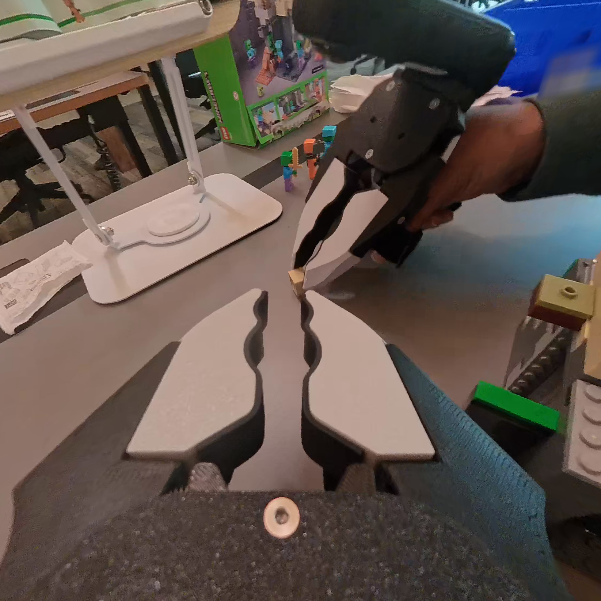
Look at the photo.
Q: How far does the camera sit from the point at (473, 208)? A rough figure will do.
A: ~32 cm
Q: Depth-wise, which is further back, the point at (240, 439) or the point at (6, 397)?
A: the point at (6, 397)
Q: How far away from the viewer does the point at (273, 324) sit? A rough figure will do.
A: ~24 cm
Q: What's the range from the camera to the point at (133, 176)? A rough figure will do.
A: ~224 cm
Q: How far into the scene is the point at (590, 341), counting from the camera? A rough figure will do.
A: ~10 cm
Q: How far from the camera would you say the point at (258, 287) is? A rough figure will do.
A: ~27 cm
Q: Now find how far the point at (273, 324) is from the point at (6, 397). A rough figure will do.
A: ~21 cm
